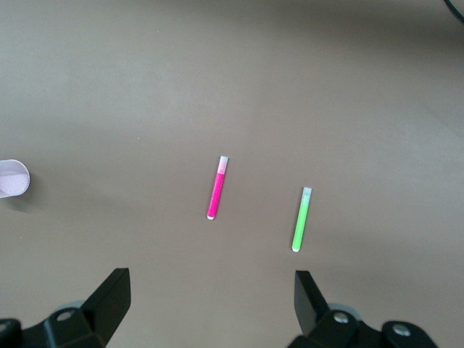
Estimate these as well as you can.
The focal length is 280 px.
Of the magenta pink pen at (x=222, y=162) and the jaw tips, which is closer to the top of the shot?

the magenta pink pen at (x=222, y=162)

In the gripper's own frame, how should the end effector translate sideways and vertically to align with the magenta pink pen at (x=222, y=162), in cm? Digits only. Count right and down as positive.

[-0.7, -3.7]

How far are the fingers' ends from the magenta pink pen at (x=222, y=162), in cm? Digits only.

42.0

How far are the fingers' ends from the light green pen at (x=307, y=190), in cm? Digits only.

42.7

